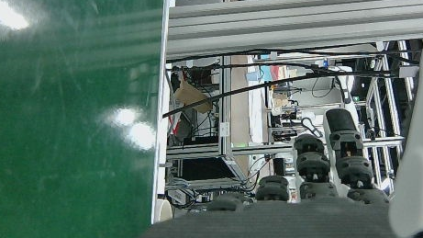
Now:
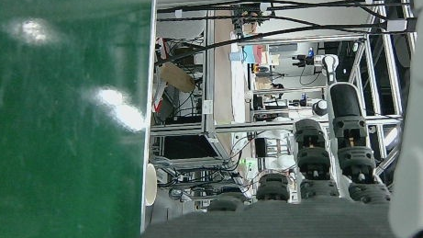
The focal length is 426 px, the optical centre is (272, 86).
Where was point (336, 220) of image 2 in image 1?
on the gripper
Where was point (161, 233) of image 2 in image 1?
on the gripper
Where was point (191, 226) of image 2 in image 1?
on the gripper
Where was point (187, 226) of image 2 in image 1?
on the gripper
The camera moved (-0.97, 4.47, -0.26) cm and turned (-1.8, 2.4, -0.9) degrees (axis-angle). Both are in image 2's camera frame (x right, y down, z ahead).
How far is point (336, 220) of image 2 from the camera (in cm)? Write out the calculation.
Match in image 1: it moves with the camera, so can't triangulate
Depth ≈ 9.8 cm
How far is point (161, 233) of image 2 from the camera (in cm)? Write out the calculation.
Match in image 1: it moves with the camera, so can't triangulate
Depth ≈ 9.3 cm
